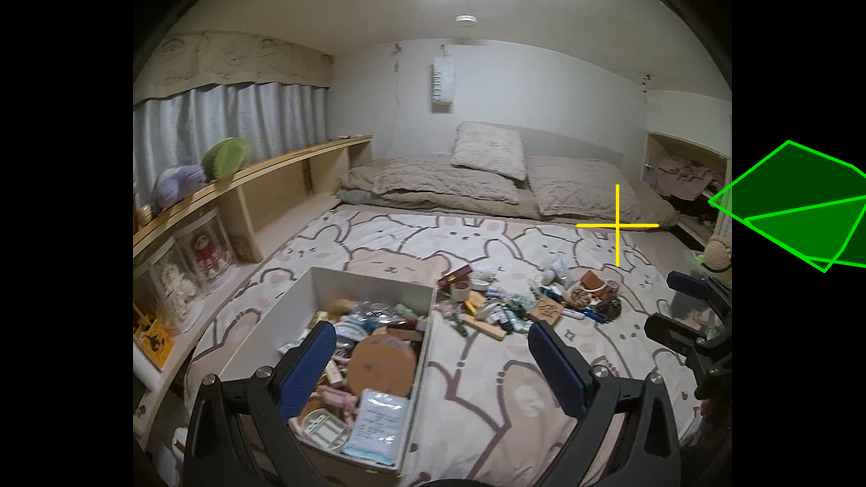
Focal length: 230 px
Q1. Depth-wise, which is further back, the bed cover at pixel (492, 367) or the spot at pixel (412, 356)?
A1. The bed cover at pixel (492, 367).

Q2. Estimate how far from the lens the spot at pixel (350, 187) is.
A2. Approx. 1018 millimetres.

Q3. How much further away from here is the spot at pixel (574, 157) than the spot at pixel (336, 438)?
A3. Approx. 944 millimetres.

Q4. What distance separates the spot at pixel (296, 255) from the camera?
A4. Approx. 640 millimetres.

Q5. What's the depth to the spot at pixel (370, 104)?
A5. Approx. 1163 millimetres.

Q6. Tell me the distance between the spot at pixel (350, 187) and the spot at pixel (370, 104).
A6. Approx. 629 millimetres.

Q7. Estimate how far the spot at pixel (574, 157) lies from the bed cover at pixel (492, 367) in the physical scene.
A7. Approx. 1391 millimetres.

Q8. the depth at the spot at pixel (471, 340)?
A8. Approx. 434 millimetres.

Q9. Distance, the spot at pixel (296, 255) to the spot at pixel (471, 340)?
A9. Approx. 571 millimetres.

